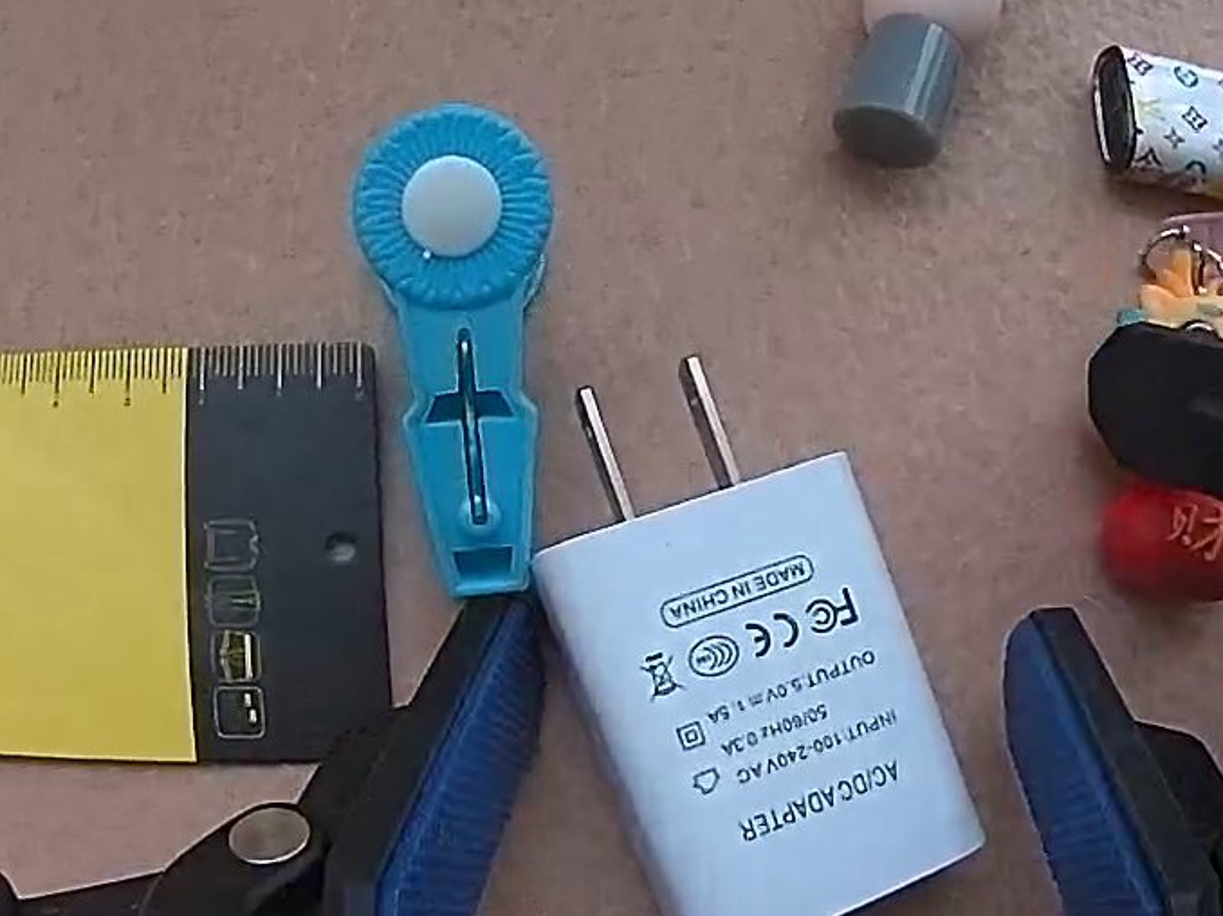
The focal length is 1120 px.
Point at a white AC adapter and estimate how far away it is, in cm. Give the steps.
Pixel: (767, 704)
Edges: (583, 704), (891, 586)
Size in pixels = √((891 − 583)² + (704 − 586)²) = 330 px
True size ≈ 3.4 cm
Distance from the camera = focal length × true size / size in pixels = 1120 × 3.4 / 330 = 11.5 cm
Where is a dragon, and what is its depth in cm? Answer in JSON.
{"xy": [1182, 532], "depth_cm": 13.3}
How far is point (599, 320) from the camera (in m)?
0.139
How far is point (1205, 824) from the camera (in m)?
0.079
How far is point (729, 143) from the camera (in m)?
0.151
